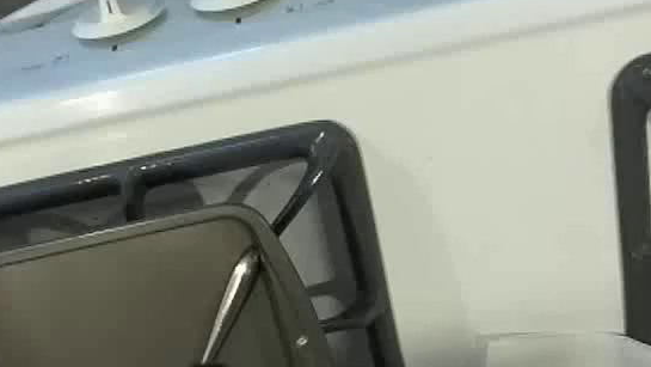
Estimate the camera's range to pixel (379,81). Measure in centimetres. Estimated at 50.1cm.
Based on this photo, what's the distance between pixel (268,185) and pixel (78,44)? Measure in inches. roughly 5.8in
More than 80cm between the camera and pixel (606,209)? no
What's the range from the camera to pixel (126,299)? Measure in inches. Close to 20.2in.
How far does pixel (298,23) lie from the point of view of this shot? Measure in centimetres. Somewhere near 50.8cm.
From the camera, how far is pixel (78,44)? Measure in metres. Looks like 0.546m.
